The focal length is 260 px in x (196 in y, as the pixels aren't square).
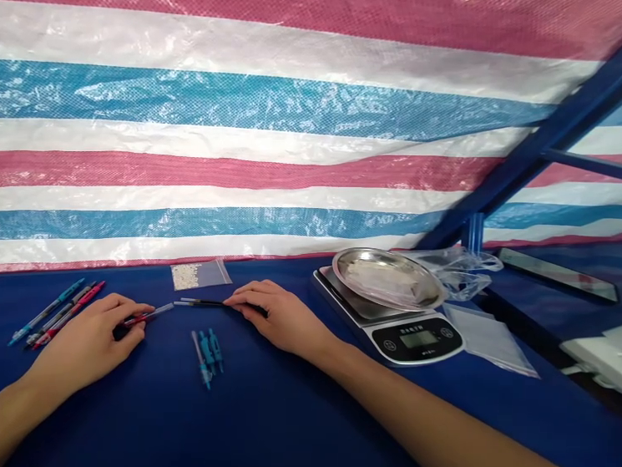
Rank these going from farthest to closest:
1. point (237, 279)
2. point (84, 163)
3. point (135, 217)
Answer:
point (237, 279)
point (135, 217)
point (84, 163)

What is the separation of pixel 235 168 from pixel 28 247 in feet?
1.333

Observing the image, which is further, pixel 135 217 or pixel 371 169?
pixel 371 169

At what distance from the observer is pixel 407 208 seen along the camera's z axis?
0.543m

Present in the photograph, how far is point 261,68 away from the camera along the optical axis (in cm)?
28.7

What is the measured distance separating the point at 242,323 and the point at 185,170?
1.017ft

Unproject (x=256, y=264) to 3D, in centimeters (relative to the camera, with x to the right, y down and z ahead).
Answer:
(-10.0, 8.1, 51.5)

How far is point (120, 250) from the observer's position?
398mm

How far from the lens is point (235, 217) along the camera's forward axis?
46.4 cm

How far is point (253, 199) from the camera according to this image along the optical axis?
452 millimetres

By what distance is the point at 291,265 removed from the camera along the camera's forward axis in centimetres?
54.9

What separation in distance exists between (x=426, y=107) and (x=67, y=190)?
0.521m

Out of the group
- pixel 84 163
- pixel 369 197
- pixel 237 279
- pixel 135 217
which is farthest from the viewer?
pixel 369 197

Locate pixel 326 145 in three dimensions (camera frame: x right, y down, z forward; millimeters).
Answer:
(21, -156, 376)

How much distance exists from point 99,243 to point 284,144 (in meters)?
0.381

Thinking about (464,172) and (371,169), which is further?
(464,172)

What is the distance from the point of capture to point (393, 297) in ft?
1.487

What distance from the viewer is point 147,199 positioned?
36.6 cm

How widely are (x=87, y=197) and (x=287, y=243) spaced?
38.0 centimetres

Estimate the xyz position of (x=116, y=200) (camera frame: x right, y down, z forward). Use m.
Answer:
(-0.298, -0.068, 0.340)

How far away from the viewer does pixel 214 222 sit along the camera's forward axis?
1.477ft

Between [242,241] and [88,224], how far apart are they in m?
0.289

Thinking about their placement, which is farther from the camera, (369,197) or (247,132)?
(369,197)
